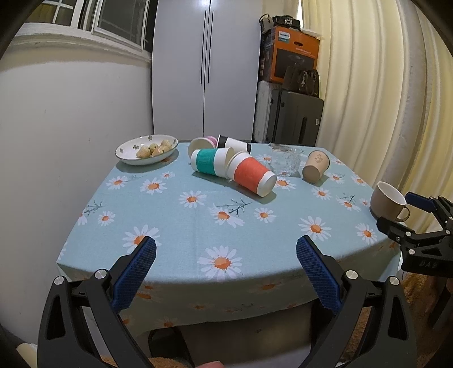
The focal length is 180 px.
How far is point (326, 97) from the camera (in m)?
1.08
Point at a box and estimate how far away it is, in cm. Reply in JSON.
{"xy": [286, 47], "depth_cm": 101.4}
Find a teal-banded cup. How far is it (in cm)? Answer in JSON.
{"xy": [211, 161], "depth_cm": 38.1}
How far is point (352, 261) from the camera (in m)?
0.25
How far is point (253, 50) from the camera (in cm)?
123.3
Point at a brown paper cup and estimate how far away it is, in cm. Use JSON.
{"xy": [318, 161], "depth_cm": 41.0}
